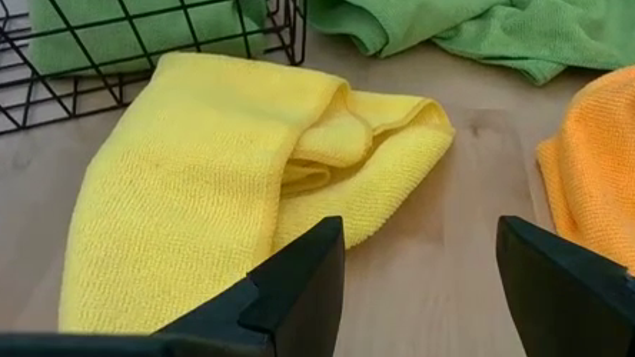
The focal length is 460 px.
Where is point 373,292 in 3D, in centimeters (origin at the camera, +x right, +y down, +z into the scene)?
(2.6, 5.2, 21.1)

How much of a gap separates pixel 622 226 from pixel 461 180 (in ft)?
0.274

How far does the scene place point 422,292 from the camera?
8.16 inches

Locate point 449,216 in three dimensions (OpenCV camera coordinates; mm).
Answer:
(68, 20, 233)

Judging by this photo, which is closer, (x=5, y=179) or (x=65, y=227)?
(x=65, y=227)

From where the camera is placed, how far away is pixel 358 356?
193 millimetres

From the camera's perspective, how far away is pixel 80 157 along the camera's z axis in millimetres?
292

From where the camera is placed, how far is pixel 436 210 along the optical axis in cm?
23.6

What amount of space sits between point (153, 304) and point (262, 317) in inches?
5.35

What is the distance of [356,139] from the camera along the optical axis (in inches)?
9.35

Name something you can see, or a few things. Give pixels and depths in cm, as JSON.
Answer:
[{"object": "wooden desk", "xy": [466, 330], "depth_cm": 19.3}, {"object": "folded yellow microfiber towel", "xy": [225, 174], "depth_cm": 21.0}]

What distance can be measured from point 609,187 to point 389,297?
0.372 ft

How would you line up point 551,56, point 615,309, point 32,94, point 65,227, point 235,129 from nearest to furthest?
1. point 615,309
2. point 235,129
3. point 65,227
4. point 551,56
5. point 32,94

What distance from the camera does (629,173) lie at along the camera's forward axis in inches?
7.92

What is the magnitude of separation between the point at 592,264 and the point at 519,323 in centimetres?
2.3

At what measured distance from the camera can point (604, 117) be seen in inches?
8.09

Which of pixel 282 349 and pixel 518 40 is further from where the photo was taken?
pixel 518 40

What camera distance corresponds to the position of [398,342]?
19.4cm
